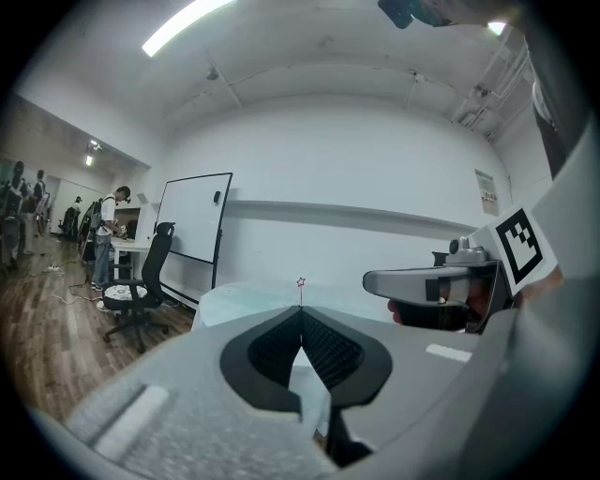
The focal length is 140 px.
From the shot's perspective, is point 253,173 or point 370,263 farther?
point 253,173

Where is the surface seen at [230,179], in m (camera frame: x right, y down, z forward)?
(-0.692, -0.580, 1.259)

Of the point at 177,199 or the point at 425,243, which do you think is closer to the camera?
the point at 425,243

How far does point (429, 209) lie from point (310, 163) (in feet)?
4.00

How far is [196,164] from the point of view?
160.8cm

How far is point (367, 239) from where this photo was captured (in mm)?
1259

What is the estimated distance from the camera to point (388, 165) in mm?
1147

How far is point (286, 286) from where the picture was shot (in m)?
1.13

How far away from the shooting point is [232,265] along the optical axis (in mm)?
1473

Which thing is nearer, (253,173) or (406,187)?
(406,187)

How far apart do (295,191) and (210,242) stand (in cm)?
93.6

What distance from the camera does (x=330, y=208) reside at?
4.269ft

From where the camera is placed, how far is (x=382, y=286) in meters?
0.12

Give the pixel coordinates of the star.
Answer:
[300,282]

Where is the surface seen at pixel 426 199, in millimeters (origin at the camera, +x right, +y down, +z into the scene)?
(1182, -365, 1045)

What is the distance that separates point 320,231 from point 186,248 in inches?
55.61

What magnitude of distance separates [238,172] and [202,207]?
0.55 metres

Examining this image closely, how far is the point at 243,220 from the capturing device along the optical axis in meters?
1.51
